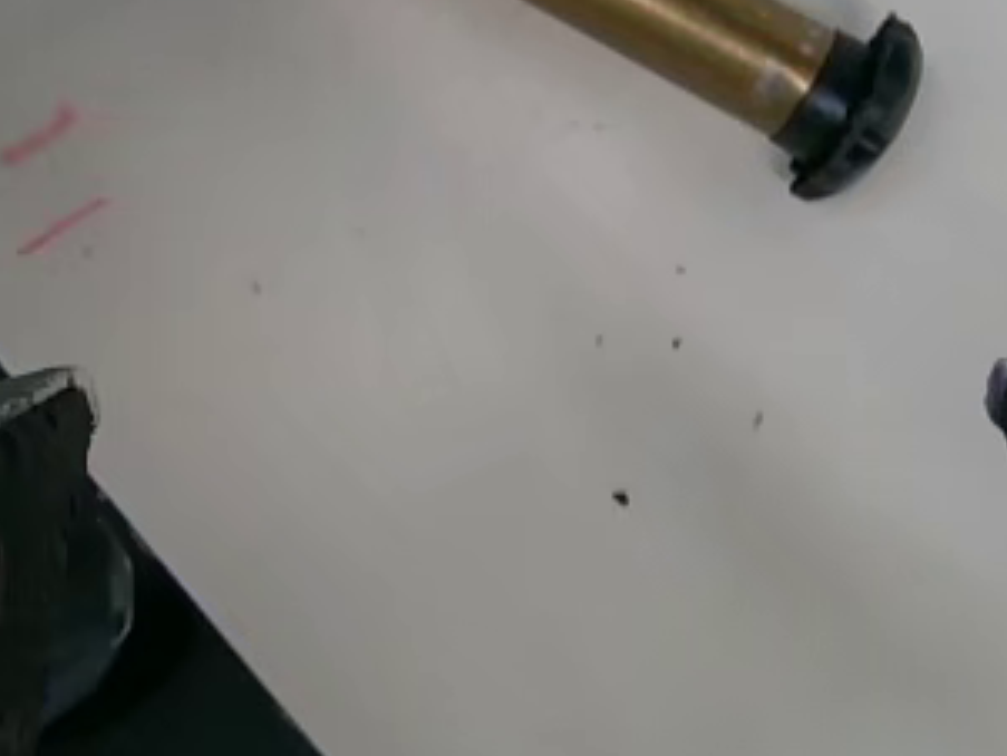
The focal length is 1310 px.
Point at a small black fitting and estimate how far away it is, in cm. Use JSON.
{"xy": [854, 115], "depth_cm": 27.8}
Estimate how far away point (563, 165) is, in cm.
29.3
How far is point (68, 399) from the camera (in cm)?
10.3
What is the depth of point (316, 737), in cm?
26.0
